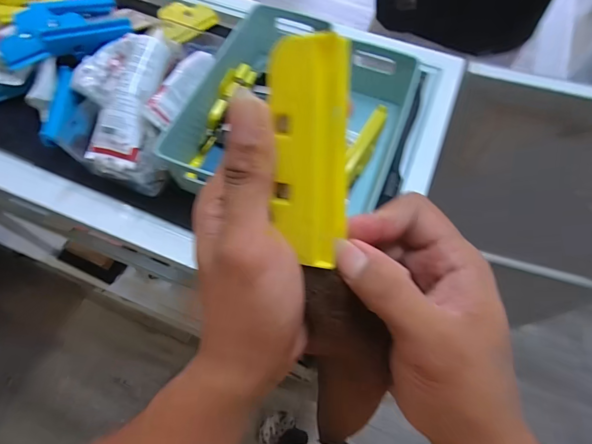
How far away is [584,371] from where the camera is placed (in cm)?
134.4

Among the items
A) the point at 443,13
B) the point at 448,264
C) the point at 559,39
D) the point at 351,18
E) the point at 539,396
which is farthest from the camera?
the point at 351,18

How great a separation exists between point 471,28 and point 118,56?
749 mm

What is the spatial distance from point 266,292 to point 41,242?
1.186 metres

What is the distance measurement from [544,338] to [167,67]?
1472 mm

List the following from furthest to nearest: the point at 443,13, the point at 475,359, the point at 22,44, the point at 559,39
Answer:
the point at 559,39
the point at 443,13
the point at 22,44
the point at 475,359

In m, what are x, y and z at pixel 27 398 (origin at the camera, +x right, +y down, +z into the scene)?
(-1.022, 0.672, 1.390)

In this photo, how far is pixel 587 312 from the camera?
1.245 metres

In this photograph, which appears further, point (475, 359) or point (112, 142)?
point (112, 142)

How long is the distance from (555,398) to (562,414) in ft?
0.182

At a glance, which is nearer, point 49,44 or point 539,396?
point 49,44

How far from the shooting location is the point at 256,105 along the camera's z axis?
0.153 m

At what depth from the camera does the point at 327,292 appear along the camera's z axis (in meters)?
0.177

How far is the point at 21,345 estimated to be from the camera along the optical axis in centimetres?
138.2

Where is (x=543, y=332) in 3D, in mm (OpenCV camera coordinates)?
(872, 388, 1292)

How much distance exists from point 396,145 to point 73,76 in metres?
0.368

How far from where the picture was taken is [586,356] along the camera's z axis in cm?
131.9

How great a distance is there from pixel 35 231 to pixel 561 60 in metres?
2.098

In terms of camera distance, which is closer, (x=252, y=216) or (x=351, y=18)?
(x=252, y=216)

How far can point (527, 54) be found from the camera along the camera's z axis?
1706mm

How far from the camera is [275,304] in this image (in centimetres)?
16.1

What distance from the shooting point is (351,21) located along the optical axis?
1.838 meters

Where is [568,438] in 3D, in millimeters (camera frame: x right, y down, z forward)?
(959, 762, 1290)
